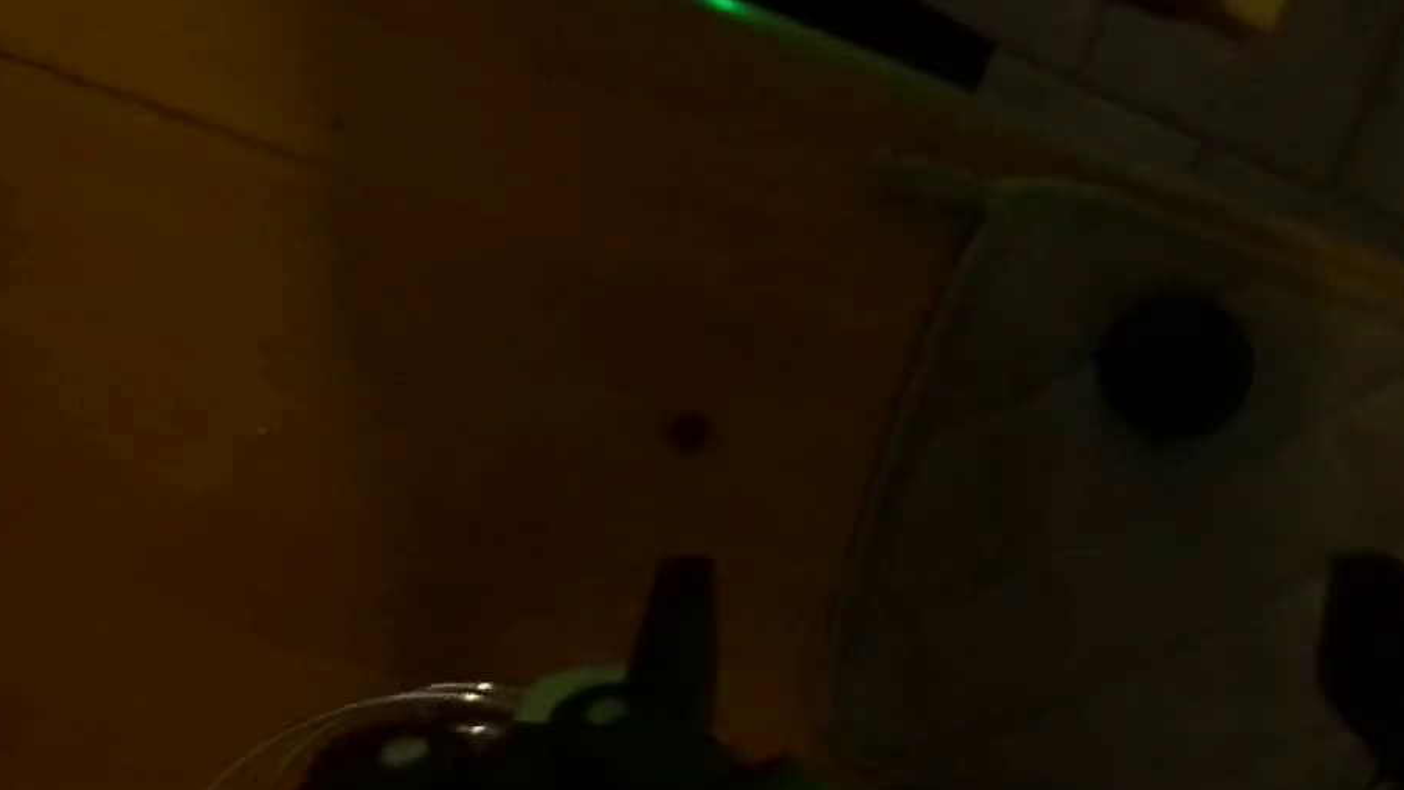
Input: Please work out how wide the black lid at 1178,365 is. Use cm.
Output: About 4.8cm.
Input: Estimate, in the real 3D scene, the distance from the quilted mat at 1099,626 to the black lid at 1178,365. Use cm.
Output: About 9.4cm.
Input: What's the distance from my viewpoint to the black lid at 1178,365? Use cm.
Output: About 36.7cm.
